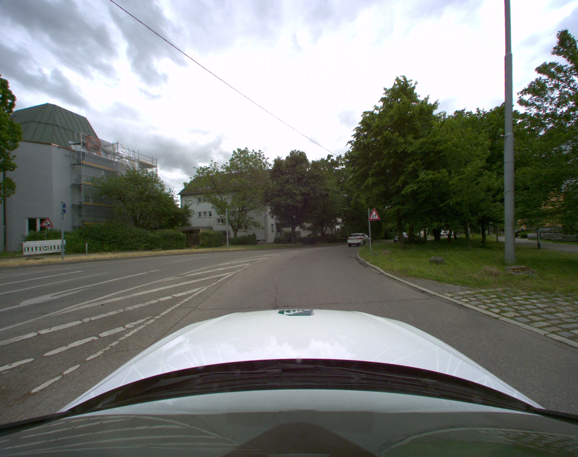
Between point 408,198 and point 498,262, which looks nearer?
point 498,262

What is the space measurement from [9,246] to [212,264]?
2341 cm

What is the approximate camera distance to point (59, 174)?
68.0 ft

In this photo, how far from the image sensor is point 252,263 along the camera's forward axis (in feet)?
32.9

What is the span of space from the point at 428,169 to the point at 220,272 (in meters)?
13.1

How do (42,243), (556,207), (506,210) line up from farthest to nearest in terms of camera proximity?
(42,243) > (506,210) > (556,207)

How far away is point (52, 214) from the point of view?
20.2 m

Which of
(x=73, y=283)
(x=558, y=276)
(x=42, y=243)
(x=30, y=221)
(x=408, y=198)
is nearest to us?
(x=558, y=276)

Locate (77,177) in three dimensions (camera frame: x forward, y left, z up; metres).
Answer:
(21.99, 21.96, 5.01)

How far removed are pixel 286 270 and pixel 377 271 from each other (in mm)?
3417

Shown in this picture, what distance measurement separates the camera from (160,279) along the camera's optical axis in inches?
261

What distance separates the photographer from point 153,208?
2431 centimetres

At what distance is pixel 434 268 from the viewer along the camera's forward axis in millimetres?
7157

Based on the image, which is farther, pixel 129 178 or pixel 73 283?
pixel 129 178

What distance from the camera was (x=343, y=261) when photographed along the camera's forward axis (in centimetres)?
1076

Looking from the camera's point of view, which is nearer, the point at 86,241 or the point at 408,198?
the point at 408,198

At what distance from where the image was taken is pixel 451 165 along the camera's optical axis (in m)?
11.1

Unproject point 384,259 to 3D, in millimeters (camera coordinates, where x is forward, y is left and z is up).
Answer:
(9516, -4004, -1419)

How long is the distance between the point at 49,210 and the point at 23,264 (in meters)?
14.9

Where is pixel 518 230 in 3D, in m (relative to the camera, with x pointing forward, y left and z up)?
(8.42, -8.77, -0.11)

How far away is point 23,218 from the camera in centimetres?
1923

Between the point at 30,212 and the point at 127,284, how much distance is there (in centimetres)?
2341

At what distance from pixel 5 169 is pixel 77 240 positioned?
6.30 metres
